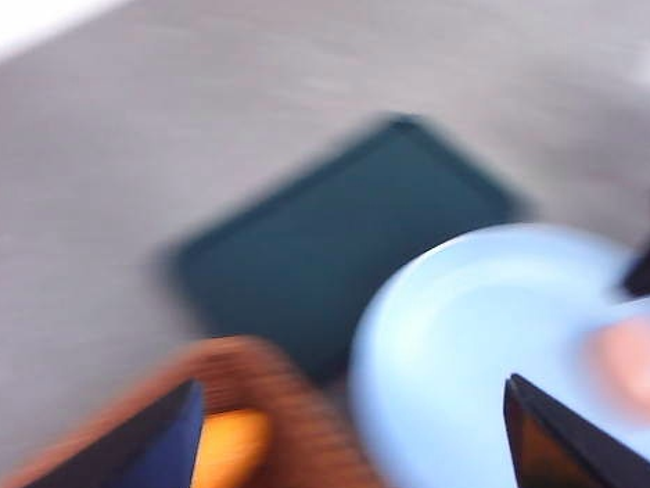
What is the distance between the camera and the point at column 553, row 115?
roughly 586 millimeters
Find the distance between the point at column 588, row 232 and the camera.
roughly 500 millimeters
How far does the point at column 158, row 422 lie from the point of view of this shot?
roughly 107 millimeters
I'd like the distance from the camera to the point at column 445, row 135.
roughly 584 millimeters
